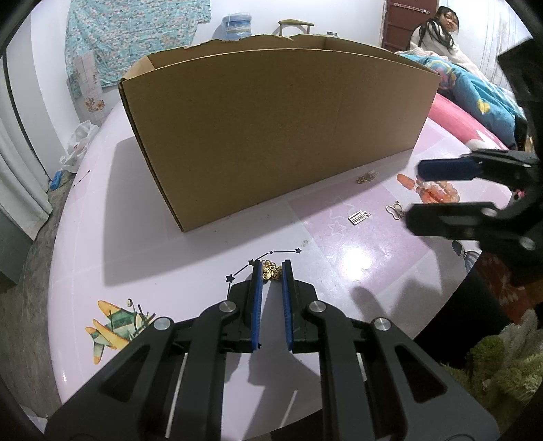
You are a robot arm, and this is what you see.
Question: What's the length of the vector from the spot at 314,81 to the spot at 449,232, in centimeters?
Answer: 10.6 centimeters.

Question: Report the point-to-point distance between the spot at 338,79 and the spot at 106,286. Report lengths in centimeters.
Answer: 20.9 centimeters.

Question: How much distance lies between the spot at 305,178 and the spot at 118,354, point to point, in centimeters?
Answer: 16.4 centimeters.

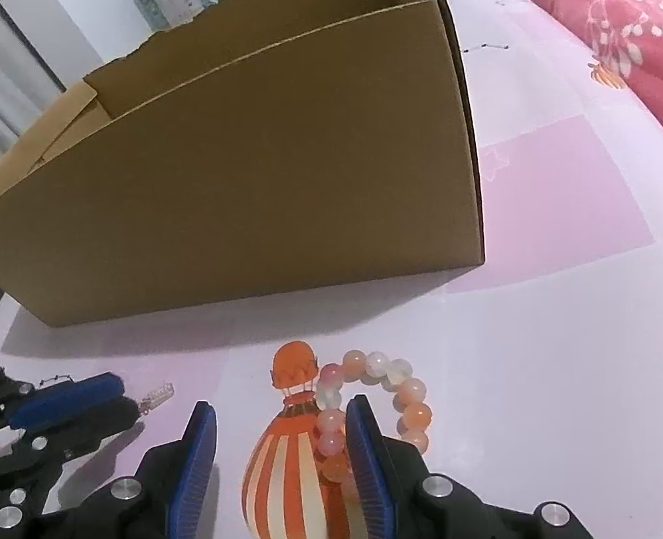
Question: What's the length of the vector from the spot at 561,427 to the spot at 107,194, in centimeters?
Answer: 18.7 centimeters.

Question: Report the point-to-point distance between the spot at 72,109 and the spot at 219,205. Report lengths in centimeters.
Answer: 26.3 centimeters.

Question: How much distance lies between the spot at 109,474 and the spot at 277,180, point to point, in centimeters?
Answer: 15.8 centimeters.

